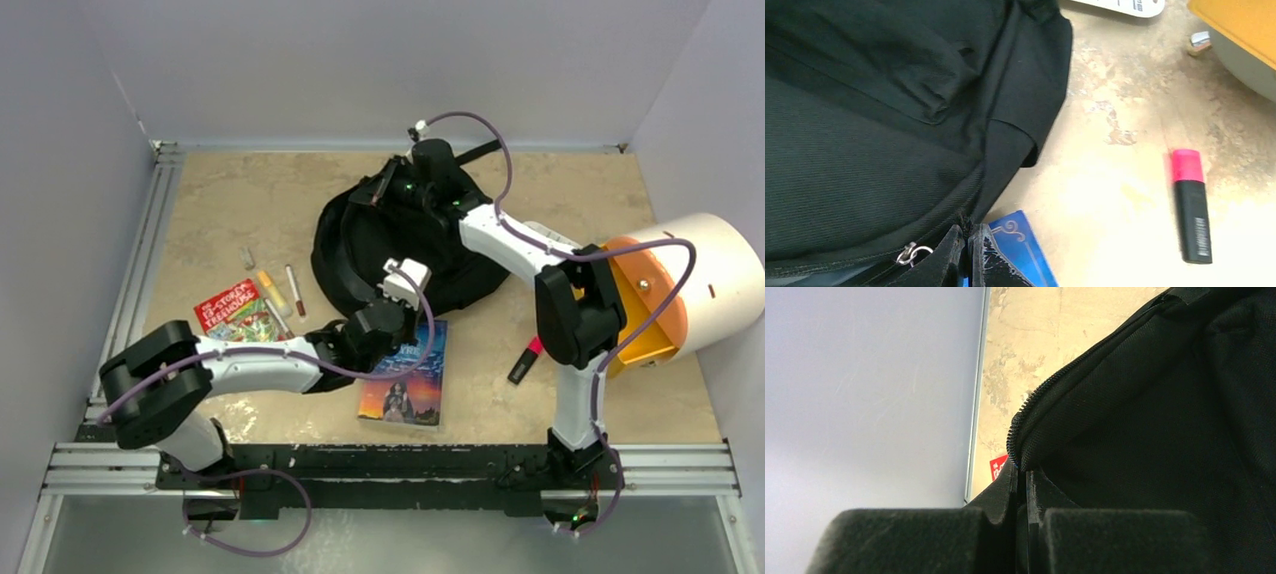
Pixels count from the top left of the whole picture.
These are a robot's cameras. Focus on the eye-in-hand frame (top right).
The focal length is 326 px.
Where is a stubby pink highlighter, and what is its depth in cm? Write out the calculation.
Pixel: (1191, 206)
Edges: (1184, 149), (1199, 263)
Apparent span = sqrt((1199 - 1184)^2 + (263 - 149)^2) = 115 px
True span: about 10.6 cm
Distance from the camera = focal length * true span / apparent span = 326 * 10.6 / 115 = 30.0 cm
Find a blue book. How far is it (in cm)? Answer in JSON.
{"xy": [1026, 246], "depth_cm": 23.0}
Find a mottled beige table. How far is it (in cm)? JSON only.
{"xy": [1119, 182], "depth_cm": 30.1}
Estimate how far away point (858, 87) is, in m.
0.238
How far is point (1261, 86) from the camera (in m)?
0.335
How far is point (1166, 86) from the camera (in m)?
0.356
